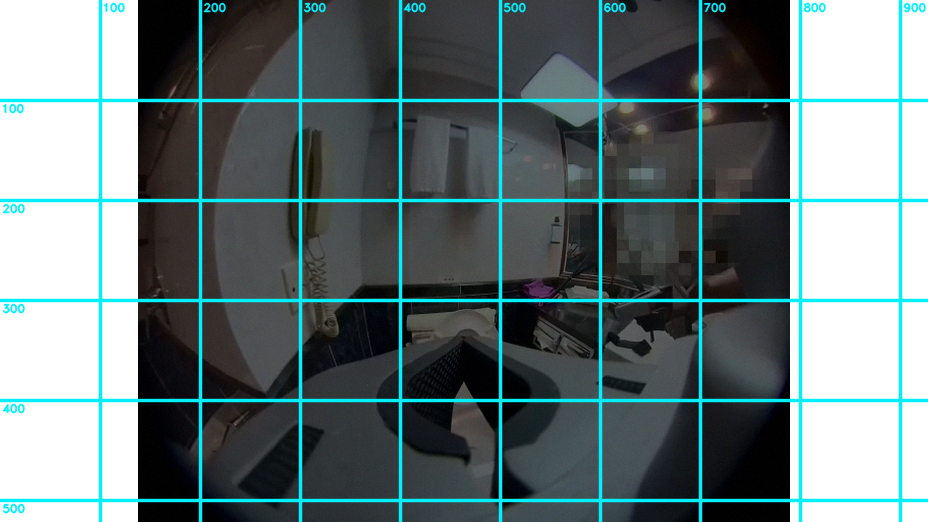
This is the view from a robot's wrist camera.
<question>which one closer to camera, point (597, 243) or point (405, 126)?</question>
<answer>Point (405, 126)</answer>
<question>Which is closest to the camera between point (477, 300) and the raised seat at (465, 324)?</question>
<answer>The raised seat at (465, 324)</answer>
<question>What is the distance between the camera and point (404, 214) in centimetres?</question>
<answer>Around 63.4 centimetres</answer>
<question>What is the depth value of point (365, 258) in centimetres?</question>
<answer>Around 61.3 centimetres</answer>
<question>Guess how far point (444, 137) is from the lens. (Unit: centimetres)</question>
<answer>Around 54.7 centimetres</answer>
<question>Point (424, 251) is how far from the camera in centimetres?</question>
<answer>Around 68.3 centimetres</answer>
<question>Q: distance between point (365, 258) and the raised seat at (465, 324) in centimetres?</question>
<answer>Around 50.9 centimetres</answer>
